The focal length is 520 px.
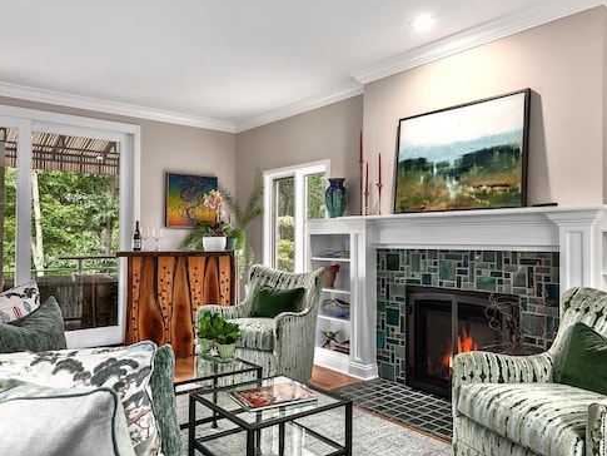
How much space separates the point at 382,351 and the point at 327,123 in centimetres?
222

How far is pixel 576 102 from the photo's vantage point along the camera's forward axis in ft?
9.91

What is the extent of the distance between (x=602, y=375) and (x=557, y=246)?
3.58 ft

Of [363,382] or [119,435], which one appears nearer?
[119,435]

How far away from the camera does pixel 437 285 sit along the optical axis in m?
3.79

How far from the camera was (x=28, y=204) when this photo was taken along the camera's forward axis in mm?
4966

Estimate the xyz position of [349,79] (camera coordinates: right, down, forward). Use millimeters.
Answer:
(406, -1295, 4573)

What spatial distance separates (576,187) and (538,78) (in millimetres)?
734

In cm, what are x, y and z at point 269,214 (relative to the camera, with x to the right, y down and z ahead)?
(-37, -14, 579)

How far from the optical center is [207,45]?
12.6 feet

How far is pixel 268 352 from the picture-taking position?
3.66 m

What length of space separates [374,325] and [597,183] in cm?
199

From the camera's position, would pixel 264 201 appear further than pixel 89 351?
Yes

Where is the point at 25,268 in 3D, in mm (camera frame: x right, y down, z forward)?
(-2599, 383, 4904)

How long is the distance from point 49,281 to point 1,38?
2.33m

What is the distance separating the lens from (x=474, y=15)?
3290mm

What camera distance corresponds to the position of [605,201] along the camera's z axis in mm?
2901

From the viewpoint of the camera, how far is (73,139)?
17.4ft

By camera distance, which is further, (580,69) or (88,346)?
(88,346)

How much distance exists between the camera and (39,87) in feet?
15.9

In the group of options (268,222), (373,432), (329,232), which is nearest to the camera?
(373,432)

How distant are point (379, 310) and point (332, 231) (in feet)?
2.66

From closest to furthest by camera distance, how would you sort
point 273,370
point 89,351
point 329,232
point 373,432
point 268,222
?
point 89,351 → point 373,432 → point 273,370 → point 329,232 → point 268,222
